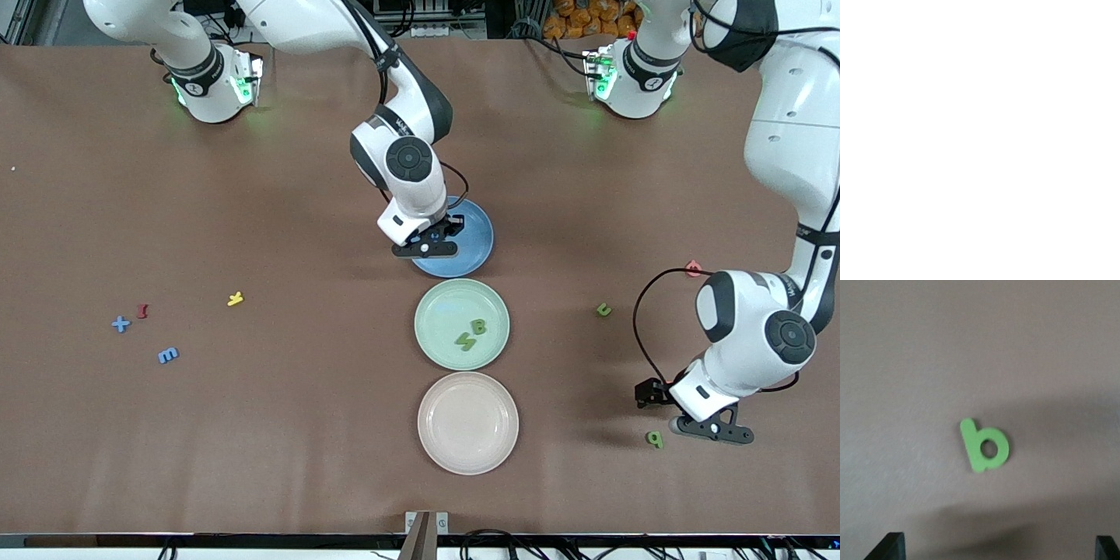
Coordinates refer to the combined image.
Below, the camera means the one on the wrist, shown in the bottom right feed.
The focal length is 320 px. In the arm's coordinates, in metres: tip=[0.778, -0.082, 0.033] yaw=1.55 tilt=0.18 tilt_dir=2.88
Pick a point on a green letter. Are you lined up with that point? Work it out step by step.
Green letter: pixel (984, 446)
Spot straight below the gripper: (1001, 534)
Gap right in the picture ≈ -0.010 m
Gap up in the picture ≈ 0.055 m
Picture right, in the arm's axes = (cos(yaw), sin(yaw)) = (cos(1.55), sin(1.55)) = (0.021, 1.000)
Picture up, in the arm's axes = (-sin(yaw), cos(yaw)) = (-1.000, 0.021)
Move = gap right · picture right + gap up · picture up = -0.010 · (0.021, 1.000) + 0.055 · (-1.000, 0.021) = (-0.055, -0.009) m
Goal = tip + move = (0.778, -0.082) + (-0.055, -0.009) = (0.723, -0.091) m
Length of the move = √((-0.055)² + (-0.009)²) = 0.056 m
Lined up (within 0.02 m)? 0.056 ≥ 0.02, so no
